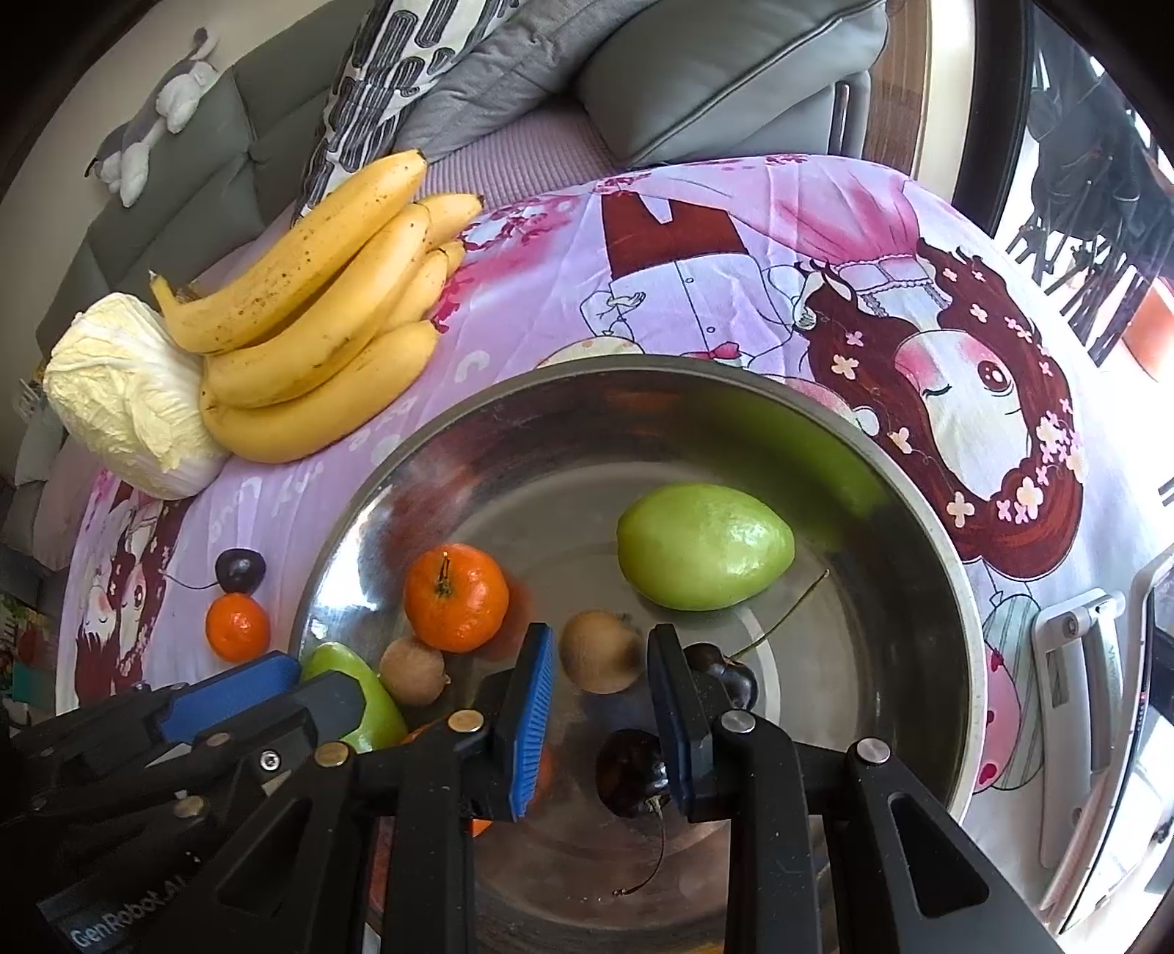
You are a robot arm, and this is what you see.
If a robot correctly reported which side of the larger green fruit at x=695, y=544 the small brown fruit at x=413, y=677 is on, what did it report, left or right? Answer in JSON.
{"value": "left"}
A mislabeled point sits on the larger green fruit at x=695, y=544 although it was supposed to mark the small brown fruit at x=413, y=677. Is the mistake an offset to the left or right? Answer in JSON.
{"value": "right"}
